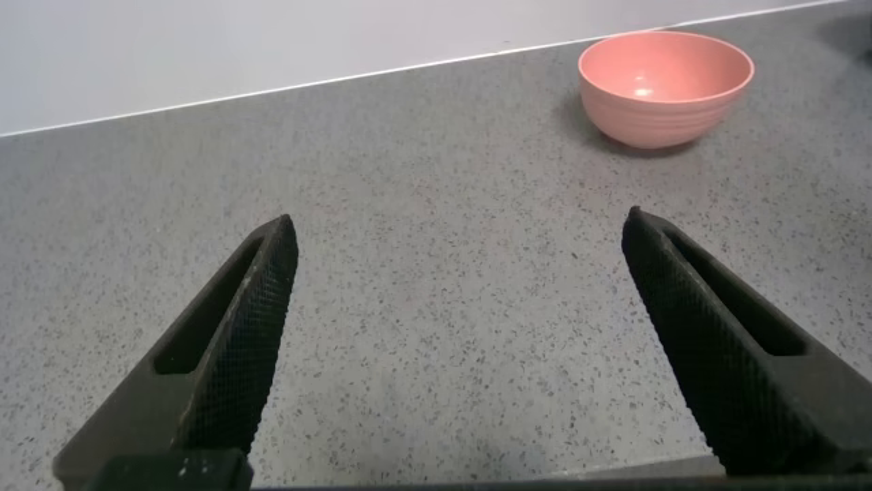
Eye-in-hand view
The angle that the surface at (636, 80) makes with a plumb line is 35°.
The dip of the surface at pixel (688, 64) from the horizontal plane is 67°.
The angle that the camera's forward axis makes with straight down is 45°.
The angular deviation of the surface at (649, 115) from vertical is 16°.
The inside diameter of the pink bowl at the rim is 135 millimeters.
